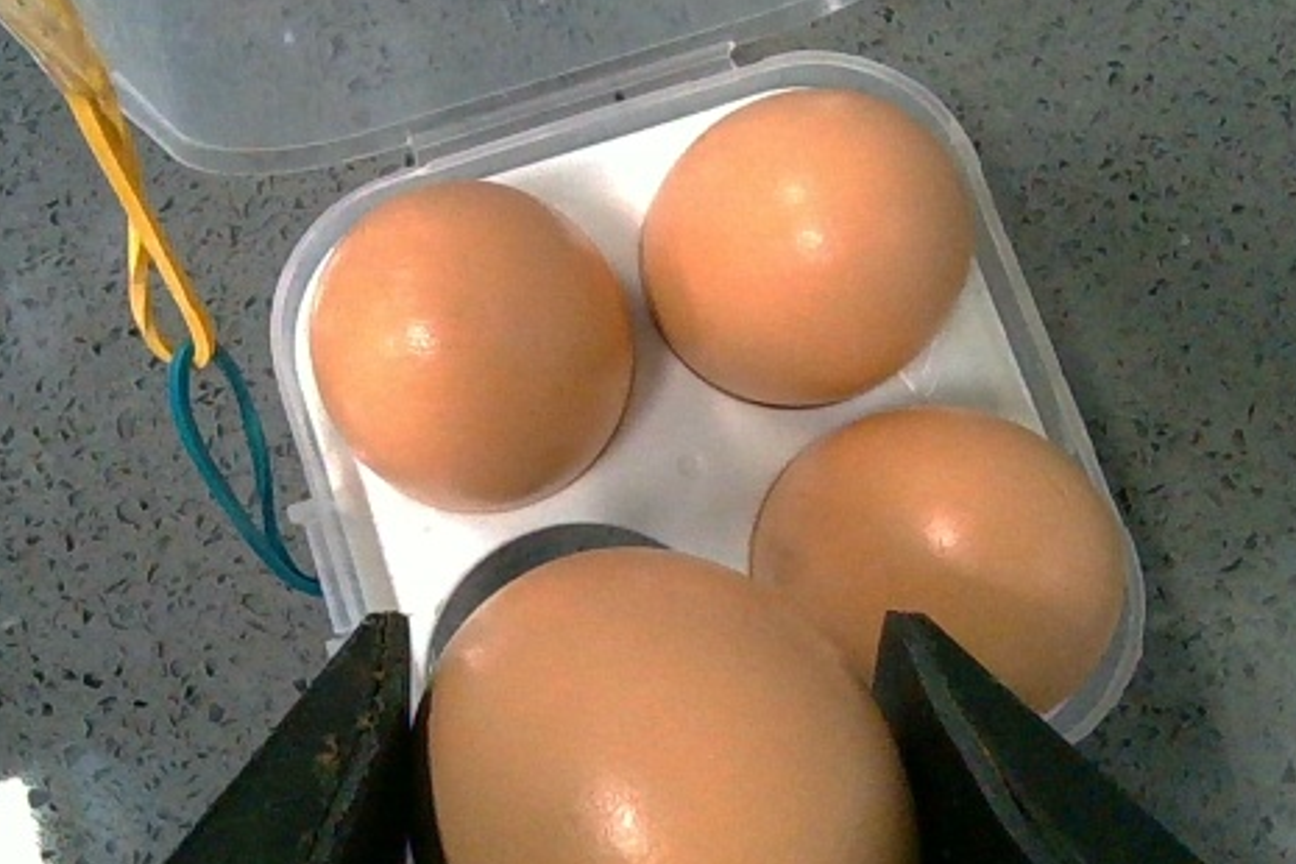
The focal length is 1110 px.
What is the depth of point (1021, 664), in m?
0.125
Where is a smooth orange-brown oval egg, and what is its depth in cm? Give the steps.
Pixel: (661, 834)
Edge pixels: (433, 804), (909, 804)
Span in the image = 909 - 433 = 476 px
True span ≈ 3.6 cm
Distance = focal length × true span / span in the image = 1110 × 3.6 / 476 = 8.4 cm
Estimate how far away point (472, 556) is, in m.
0.151
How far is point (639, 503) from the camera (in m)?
0.153
